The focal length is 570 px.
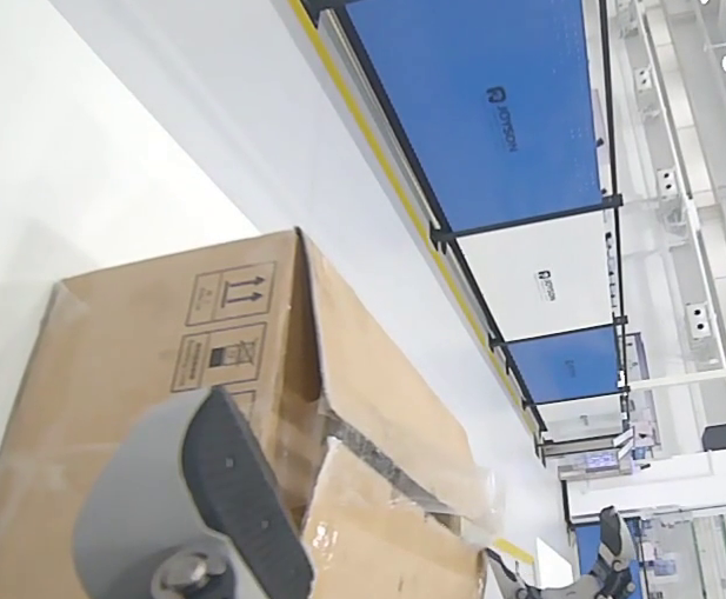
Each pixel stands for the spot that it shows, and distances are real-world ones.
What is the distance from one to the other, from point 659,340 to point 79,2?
6.156m

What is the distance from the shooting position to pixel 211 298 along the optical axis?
33.4cm

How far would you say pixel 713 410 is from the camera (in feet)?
18.489

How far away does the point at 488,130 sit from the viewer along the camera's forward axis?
9.293ft

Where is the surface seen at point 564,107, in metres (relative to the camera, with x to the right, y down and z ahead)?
(0.925, -0.910, 2.668)

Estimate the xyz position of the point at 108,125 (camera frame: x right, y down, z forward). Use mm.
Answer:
(-173, -118, 471)

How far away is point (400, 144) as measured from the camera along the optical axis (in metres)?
2.989

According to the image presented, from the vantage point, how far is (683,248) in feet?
20.872

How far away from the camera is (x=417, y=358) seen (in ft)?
9.539

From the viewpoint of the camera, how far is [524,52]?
2.477 m

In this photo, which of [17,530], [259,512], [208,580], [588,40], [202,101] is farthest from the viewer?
[588,40]

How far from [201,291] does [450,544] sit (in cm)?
26.6

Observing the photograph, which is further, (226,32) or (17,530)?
(226,32)

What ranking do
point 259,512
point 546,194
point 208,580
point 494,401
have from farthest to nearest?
point 494,401
point 546,194
point 259,512
point 208,580

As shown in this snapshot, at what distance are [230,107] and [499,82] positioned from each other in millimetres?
1294

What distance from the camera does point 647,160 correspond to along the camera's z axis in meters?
6.584

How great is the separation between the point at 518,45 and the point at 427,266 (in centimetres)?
127.1

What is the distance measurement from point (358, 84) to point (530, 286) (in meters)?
1.713

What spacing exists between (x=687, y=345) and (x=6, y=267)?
22.281 ft

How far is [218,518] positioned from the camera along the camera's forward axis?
9.1 cm

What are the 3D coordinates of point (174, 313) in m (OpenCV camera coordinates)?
(-0.099, 0.009, 0.339)

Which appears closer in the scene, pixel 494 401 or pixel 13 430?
pixel 13 430

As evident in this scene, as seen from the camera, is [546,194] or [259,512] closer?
[259,512]
